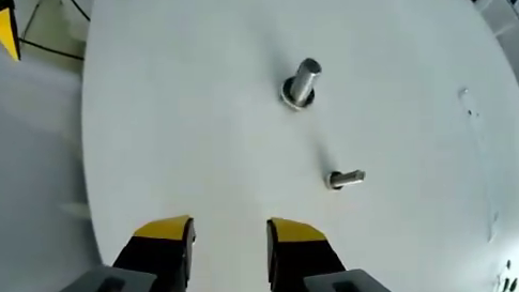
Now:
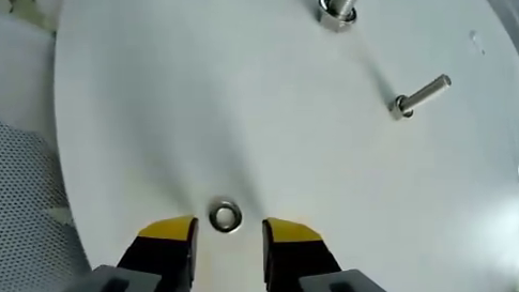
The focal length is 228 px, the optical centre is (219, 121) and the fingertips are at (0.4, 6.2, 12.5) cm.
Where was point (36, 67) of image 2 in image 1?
[67, 104]
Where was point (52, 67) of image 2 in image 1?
[80, 104]
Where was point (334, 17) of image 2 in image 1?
[291, 103]
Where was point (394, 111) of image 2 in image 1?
[327, 184]
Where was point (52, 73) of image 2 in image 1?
[80, 109]
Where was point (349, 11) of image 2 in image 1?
[303, 99]
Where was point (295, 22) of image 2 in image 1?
[260, 103]
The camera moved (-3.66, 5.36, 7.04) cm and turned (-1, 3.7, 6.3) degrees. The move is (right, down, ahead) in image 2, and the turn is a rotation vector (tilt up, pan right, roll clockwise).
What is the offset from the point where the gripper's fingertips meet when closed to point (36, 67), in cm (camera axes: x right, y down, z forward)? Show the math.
Same point in image 1: (67, 104)
Lens distortion: too large to triangulate
Depth ≈ 16.8 cm
Right of the camera ≈ -18.3 cm
Down from the camera ≈ -5.3 cm
From the fingertips = (right, down, depth) - fingertips = (-18.3, -5.3, 16.8) - (0.4, 6.2, 12.5) = (-18.7, -11.5, 4.3) cm
Between the fingers? no
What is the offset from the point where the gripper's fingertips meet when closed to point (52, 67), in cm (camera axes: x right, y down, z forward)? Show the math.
Same point in image 1: (80, 104)
Lens distortion: too large to triangulate
Depth ≈ 17.3 cm
Right of the camera ≈ -16.2 cm
Down from the camera ≈ -5.2 cm
From the fingertips = (right, down, depth) - fingertips = (-16.2, -5.2, 17.3) - (0.4, 6.2, 12.5) = (-16.6, -11.4, 4.8) cm
Between the fingers? no
